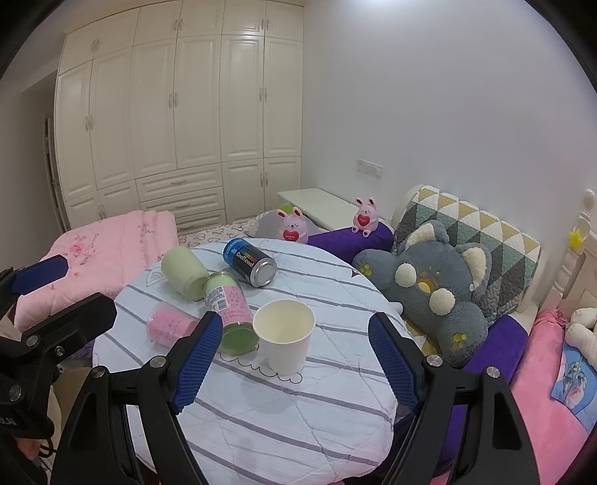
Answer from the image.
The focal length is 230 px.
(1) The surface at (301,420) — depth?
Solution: 8.6 in, roughly.
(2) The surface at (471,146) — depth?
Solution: 27.6 in, roughly.
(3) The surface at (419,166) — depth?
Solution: 39.6 in, roughly.
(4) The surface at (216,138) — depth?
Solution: 65.5 in, roughly.
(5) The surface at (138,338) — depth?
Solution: 11.8 in, roughly.
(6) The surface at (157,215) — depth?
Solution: 52.7 in, roughly.
